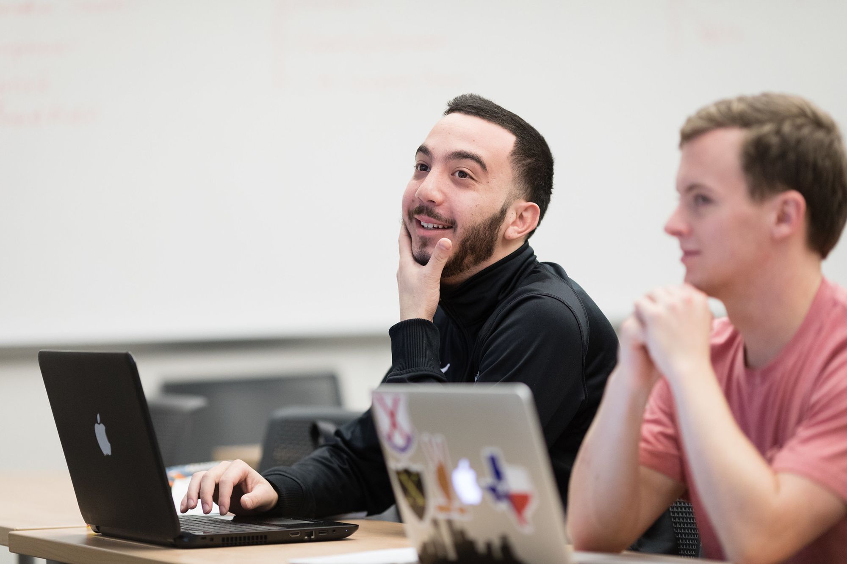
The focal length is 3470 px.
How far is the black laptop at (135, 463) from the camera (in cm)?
430.4
